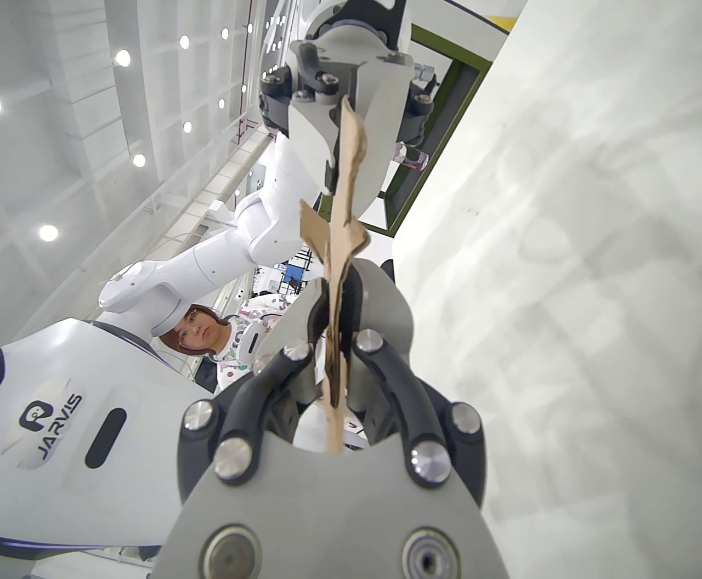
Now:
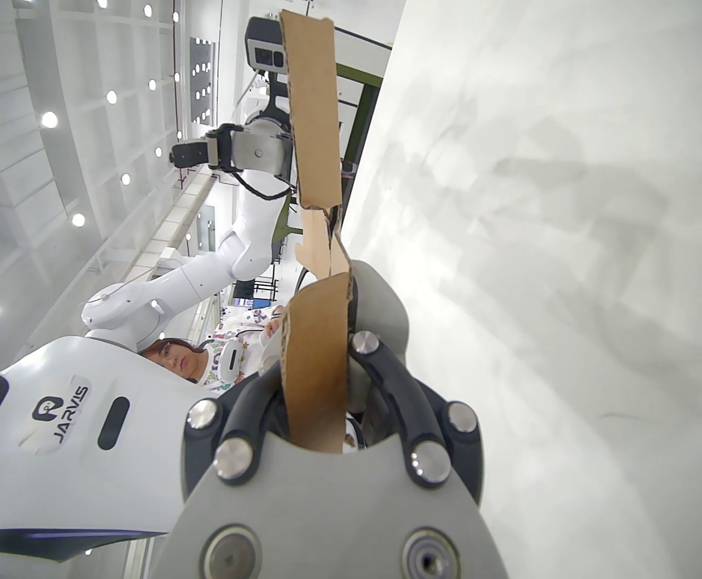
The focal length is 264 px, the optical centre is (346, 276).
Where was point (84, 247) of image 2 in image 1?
[141, 187]
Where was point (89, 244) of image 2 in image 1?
[147, 185]
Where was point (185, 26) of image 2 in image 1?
out of view
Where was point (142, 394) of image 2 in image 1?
[141, 405]
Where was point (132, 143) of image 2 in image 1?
[198, 92]
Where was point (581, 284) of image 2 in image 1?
out of view
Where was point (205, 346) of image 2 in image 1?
[229, 320]
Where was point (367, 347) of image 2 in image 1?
moved
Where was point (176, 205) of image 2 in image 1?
[230, 160]
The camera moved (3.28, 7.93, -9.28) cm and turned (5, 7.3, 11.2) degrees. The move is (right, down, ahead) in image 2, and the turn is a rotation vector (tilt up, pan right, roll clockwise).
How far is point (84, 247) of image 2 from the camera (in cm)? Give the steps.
Same point in image 1: (141, 187)
Lens distortion: too large to triangulate
Estimated depth ≈ 415.2 cm
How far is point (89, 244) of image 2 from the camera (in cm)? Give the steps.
Same point in image 1: (147, 185)
Lens distortion: too large to triangulate
Estimated depth ≈ 425.5 cm
